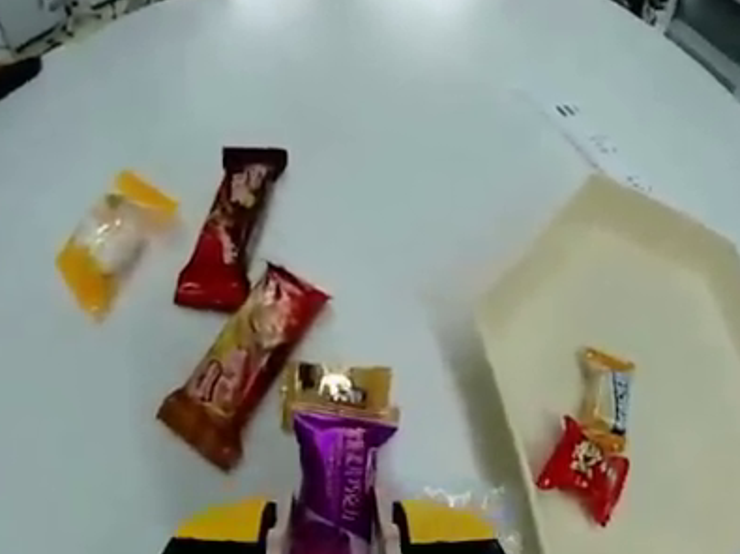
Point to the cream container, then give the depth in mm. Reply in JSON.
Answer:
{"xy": [666, 289], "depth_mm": 179}

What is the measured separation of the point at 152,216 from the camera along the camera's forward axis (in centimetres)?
17.6

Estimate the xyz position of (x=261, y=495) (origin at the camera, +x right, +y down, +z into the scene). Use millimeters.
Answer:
(-40, 82, 128)

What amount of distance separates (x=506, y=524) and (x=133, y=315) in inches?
7.42

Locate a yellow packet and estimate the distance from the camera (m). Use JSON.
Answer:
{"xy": [113, 242], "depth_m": 0.167}

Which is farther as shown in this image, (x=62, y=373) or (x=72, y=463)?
(x=62, y=373)

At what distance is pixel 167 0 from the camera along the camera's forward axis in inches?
16.75

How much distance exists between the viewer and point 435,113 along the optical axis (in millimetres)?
252

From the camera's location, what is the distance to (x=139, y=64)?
0.994 ft

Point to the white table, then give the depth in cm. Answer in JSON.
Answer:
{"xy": [386, 98], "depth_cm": 25.8}

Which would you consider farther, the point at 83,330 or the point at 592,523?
the point at 83,330

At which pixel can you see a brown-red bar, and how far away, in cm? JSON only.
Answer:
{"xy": [242, 365], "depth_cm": 14.3}

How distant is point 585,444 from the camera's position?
0.13 m

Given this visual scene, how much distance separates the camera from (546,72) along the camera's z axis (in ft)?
1.01

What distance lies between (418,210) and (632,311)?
0.408 feet

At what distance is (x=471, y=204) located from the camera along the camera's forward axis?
207 millimetres

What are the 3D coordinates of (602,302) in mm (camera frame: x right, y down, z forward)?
(116, 10, 173)

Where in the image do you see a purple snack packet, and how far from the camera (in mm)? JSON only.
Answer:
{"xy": [345, 478], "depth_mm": 120}

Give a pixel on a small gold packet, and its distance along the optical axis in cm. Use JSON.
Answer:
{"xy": [336, 390], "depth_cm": 14.8}

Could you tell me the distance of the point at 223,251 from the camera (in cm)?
17.1

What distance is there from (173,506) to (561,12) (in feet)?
2.25

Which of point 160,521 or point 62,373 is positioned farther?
point 62,373

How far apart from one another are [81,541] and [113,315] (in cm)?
11.1
